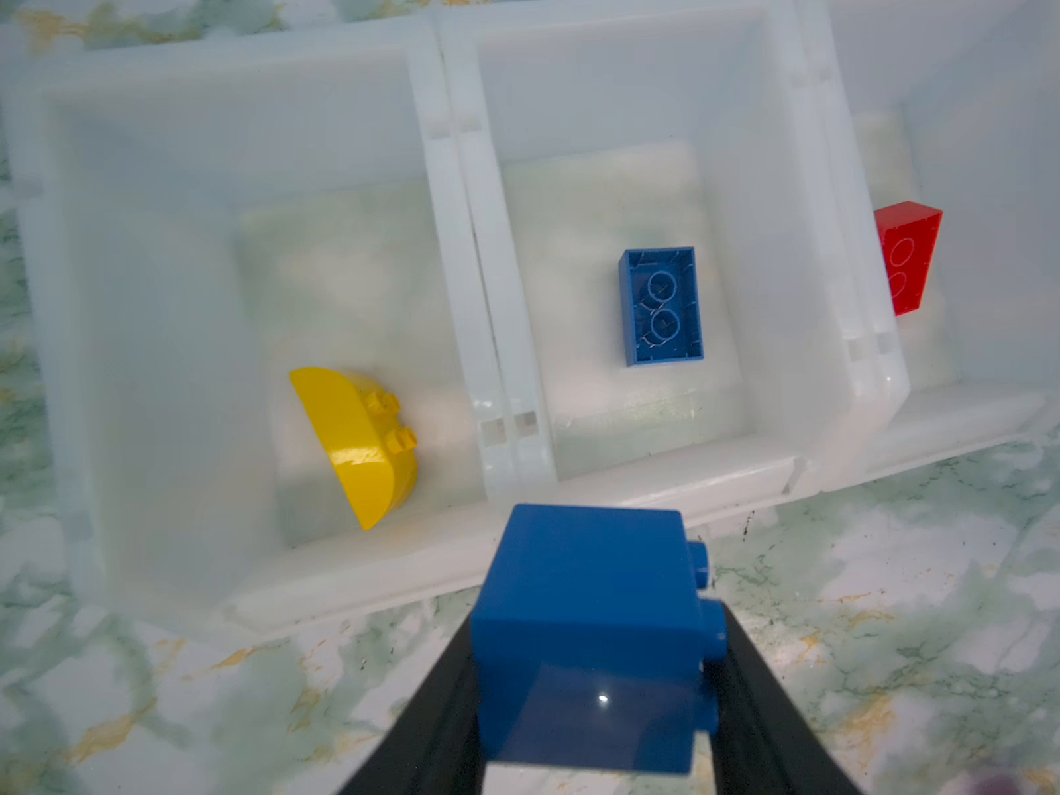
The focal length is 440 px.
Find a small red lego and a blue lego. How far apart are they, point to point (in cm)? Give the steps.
Small red lego: at (908, 222), depth ≈ 20.4 cm
Blue lego: at (599, 633), depth ≈ 7.2 cm
Gap in the image plane ≈ 17.5 cm
Depth gap = 20.4 - 7.2 = 13.2 cm
Total distance = sqrt(gap in the image plane^2 + depth gap^2) = sqrt(17.5^2 + 13.2^2) = 21.9 cm
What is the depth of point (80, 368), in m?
0.123
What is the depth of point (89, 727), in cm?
18.6
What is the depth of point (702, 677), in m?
0.075
